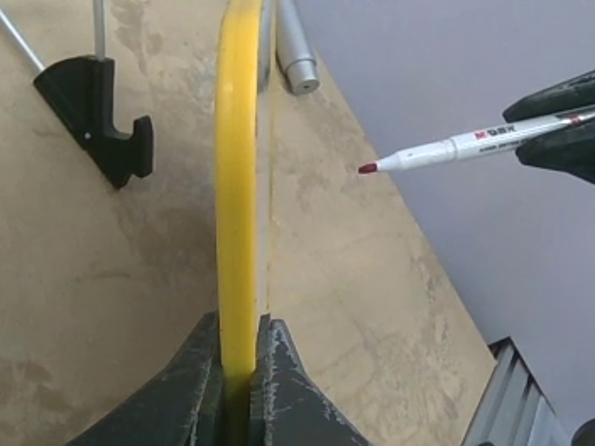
[INFO] the marker at column 491, row 139 depth estimate: 9.5 inches
[INFO] closest to lens, point column 161, row 394 or point column 4, row 338: Point column 161, row 394
[INFO] range to point column 49, row 348: 10.7 inches
[INFO] line length the marker at column 491, row 139 to the grey cylinder at column 294, row 38: 14.8 inches
[INFO] depth to the grey cylinder at column 294, row 38: 23.1 inches
[INFO] nearest to cam (point column 433, row 414|point column 256, row 350): Point column 256, row 350
[INFO] point column 185, row 39 ↔ point column 256, row 350 distance: 16.0 inches
[INFO] point column 185, row 39 vs point column 376, row 252 nearer: Point column 185, row 39
